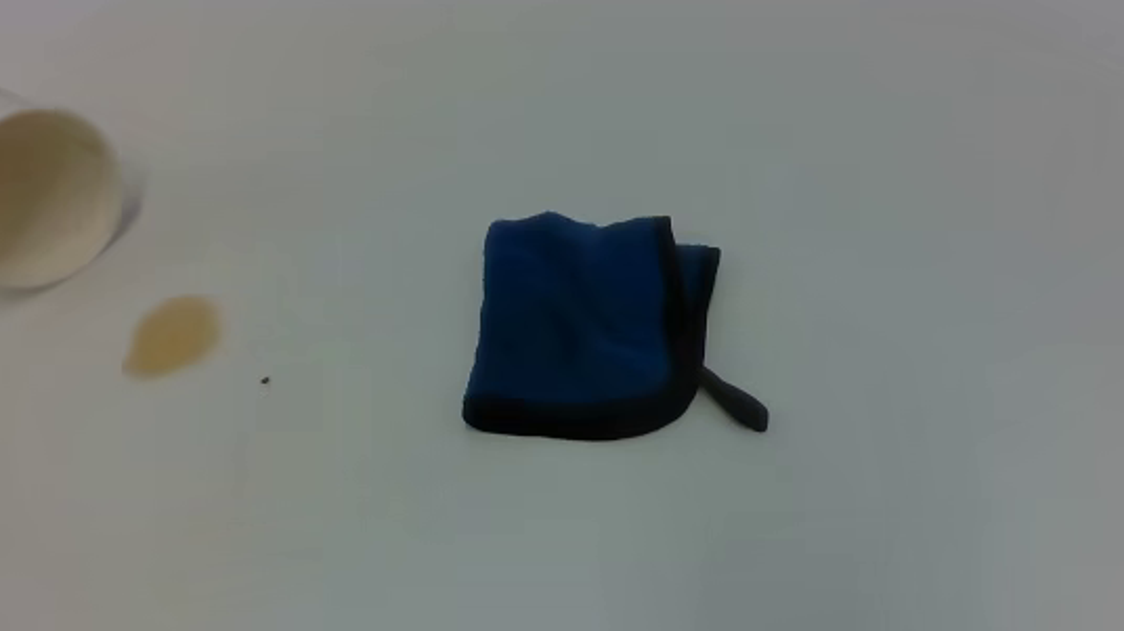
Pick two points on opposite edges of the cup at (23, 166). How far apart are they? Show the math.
Actual size ≈ 9.2 cm
Edges: (23, 99), (23, 288)
Apparent size = 288 − 99 = 189 px
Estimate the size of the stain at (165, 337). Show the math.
Actual size ≈ 4.6 cm
Edges: (128, 353), (219, 316)
Apparent size = √((219 − 128)² + (353 − 316)²) = 98 px
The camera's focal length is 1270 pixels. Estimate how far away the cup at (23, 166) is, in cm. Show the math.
Depth = focal length × actual size ÷ apparent size = 1270 × 9.2 ÷ 189 = 61.8 cm
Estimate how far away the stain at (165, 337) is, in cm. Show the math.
Depth = focal length × actual size ÷ apparent size = 1270 × 4.6 ÷ 98 = 59.6 cm
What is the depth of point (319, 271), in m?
0.634
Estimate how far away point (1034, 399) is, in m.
0.569
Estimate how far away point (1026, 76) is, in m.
0.681
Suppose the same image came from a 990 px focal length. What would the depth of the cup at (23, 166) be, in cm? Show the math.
Depth = focal length × actual size ÷ apparent size = 990 × 9.2 ÷ 189 = 48.2 cm
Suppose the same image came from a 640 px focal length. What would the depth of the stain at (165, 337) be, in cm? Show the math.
Depth = focal length × actual size ÷ apparent size = 640 × 4.6 ÷ 98 = 30.0 cm
